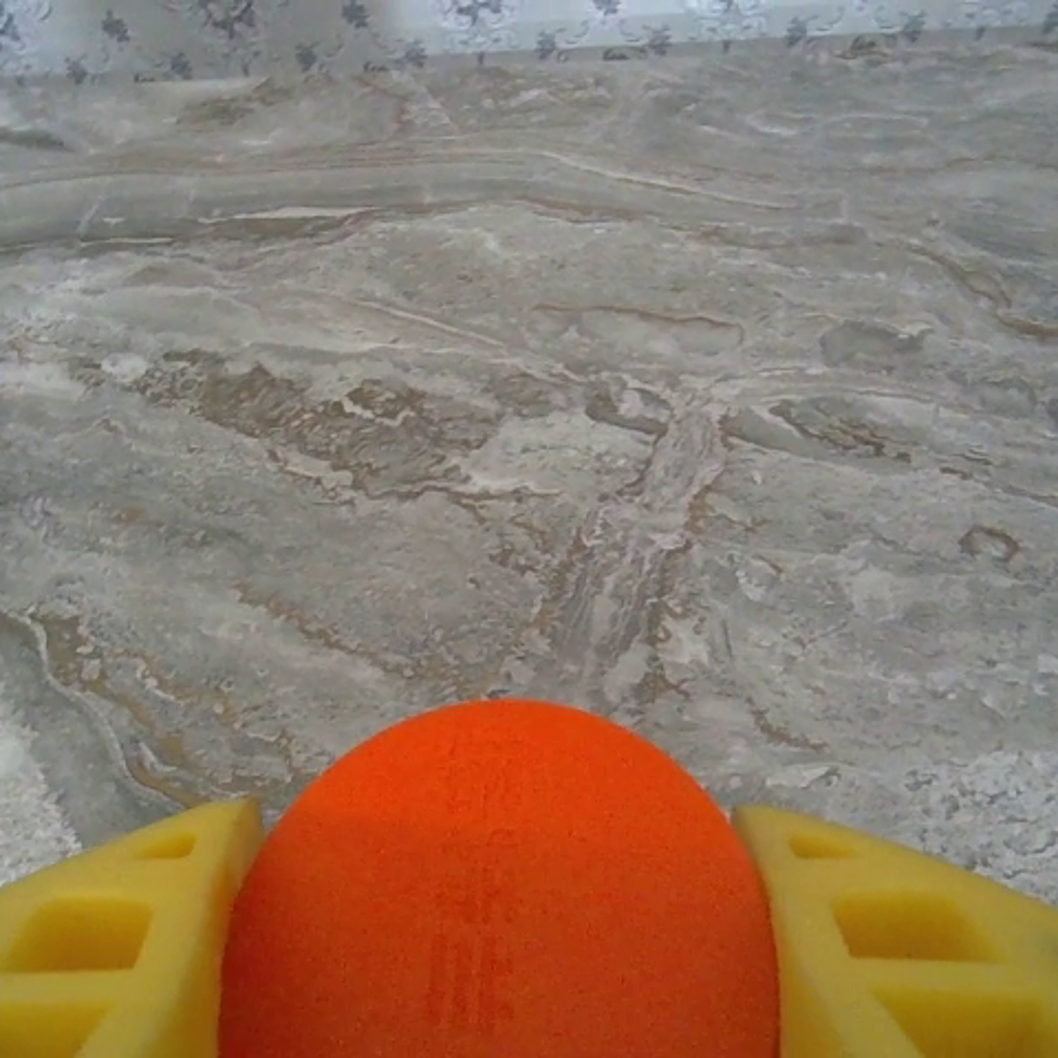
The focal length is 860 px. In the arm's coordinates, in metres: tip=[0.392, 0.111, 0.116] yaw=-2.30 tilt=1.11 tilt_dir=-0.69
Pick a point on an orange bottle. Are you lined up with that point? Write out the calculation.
Orange bottle: at (499, 882)
Going straight down, the gripper lands at: (493, 855)
Offset right in the picture ≈ 0.001 m
Offset up in the picture ≈ -0.007 m
Picture right, in the arm's axes = (cos(yaw), sin(yaw)) = (cos(-2.30), sin(-2.30)) = (-0.666, -0.746)
Picture up, in the arm's axes = (-sin(yaw), cos(yaw)) = (0.746, -0.666)
Move = offset right · picture right + offset up · picture up = 0.001 · (-0.666, -0.746) + (-0.007) · (0.746, -0.666) = (-0.006, 0.004) m
Goal = tip + move = (0.392, 0.111) + (-0.006, 0.004) = (0.386, 0.115) m
Length of the move = √((-0.006)² + 0.004²) = 0.007 m
Lined up (within 0.02 m)? 0.007 < 0.02, so yes
